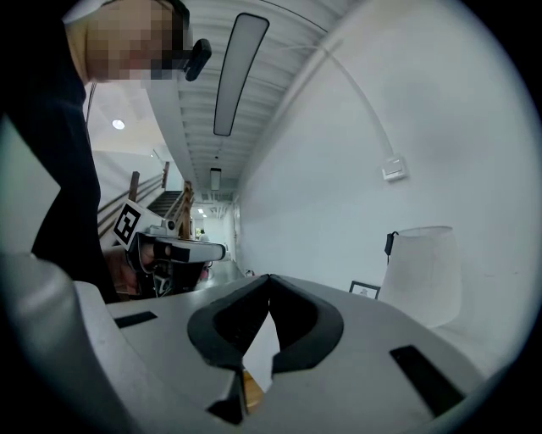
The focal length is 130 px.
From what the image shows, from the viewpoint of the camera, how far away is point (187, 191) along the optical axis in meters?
2.727

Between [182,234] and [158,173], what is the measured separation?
3.169 meters

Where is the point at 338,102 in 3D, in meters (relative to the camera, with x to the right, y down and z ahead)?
(0.431, -0.682, 0.579)

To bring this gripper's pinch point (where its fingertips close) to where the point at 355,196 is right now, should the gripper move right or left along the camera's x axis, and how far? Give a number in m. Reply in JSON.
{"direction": "right", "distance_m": 0.437}

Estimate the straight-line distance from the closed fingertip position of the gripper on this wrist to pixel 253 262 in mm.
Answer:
2176

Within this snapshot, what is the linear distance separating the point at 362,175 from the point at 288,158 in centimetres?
75.3

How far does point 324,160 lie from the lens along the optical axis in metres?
0.738

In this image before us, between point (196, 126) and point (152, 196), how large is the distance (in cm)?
332.4

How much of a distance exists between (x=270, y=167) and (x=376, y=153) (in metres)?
1.197

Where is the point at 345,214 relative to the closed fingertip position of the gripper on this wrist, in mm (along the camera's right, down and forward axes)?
(412, -46, 508)

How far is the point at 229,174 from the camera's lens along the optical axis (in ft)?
10.543

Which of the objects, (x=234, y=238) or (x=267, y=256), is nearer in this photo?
(x=267, y=256)

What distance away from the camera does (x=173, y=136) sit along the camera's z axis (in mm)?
1444

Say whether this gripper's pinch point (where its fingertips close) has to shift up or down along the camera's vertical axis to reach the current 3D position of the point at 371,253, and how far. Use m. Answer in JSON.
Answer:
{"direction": "down", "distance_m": 0.127}

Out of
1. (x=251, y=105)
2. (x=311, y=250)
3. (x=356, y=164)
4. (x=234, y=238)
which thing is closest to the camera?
(x=356, y=164)

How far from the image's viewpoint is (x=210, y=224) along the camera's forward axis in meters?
4.768

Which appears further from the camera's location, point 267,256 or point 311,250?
point 267,256

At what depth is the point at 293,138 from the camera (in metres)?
1.053

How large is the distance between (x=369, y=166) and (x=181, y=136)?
2.275 m

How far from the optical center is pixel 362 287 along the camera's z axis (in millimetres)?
454

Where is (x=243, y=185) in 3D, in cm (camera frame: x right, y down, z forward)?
(-58.7, -64.9, 293.1)

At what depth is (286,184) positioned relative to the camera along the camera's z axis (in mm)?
1167

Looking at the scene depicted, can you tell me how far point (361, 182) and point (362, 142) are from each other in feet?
0.660

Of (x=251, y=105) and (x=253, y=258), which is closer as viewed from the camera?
(x=251, y=105)

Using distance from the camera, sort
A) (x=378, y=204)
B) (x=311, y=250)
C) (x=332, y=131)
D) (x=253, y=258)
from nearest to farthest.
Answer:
(x=378, y=204) < (x=332, y=131) < (x=311, y=250) < (x=253, y=258)

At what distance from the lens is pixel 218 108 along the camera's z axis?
3.233ft

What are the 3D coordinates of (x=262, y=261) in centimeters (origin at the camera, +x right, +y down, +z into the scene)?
(-7.6, 67.5, 170.1)
